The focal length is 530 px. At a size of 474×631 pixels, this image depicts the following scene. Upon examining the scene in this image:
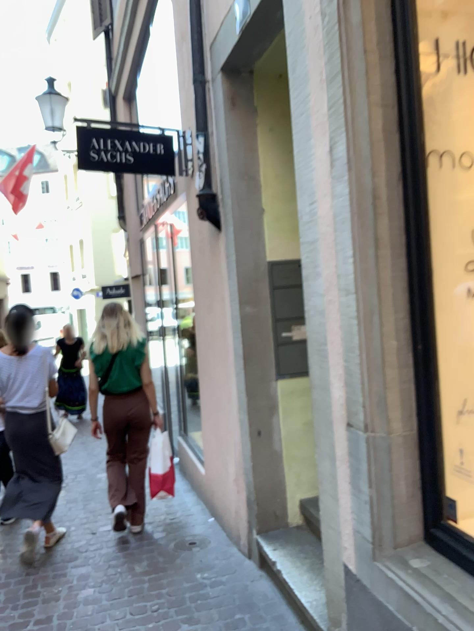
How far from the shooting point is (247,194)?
2928mm

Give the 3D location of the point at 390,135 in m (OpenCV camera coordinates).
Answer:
(0.45, -0.53, 1.57)

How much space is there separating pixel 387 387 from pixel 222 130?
6.54 feet

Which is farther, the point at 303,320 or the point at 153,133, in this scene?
the point at 153,133

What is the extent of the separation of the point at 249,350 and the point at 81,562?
5.65 feet

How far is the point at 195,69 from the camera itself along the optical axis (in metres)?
3.18

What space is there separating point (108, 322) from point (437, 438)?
2628mm

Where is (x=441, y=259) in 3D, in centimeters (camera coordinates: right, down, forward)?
(65, -18, 170)

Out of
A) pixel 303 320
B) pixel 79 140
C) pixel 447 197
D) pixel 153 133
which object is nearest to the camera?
pixel 447 197

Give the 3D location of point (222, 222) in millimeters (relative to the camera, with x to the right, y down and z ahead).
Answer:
(-92, -537, 3090)

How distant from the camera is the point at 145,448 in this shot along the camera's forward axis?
3779mm

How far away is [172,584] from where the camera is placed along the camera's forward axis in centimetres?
287

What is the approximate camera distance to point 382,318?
5.23 feet

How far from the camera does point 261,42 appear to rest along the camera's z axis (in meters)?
2.40

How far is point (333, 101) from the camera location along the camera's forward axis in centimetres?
163

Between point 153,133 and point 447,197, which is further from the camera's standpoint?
point 153,133

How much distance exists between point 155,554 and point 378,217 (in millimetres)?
2638

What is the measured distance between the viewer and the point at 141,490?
12.4ft

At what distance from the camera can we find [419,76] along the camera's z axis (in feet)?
5.35

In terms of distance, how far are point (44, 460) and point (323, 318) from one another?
249cm

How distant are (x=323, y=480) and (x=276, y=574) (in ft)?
2.99

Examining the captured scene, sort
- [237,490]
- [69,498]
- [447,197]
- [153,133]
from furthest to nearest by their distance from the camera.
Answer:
[69,498] → [153,133] → [237,490] → [447,197]

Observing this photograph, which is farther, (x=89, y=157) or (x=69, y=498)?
(x=69, y=498)
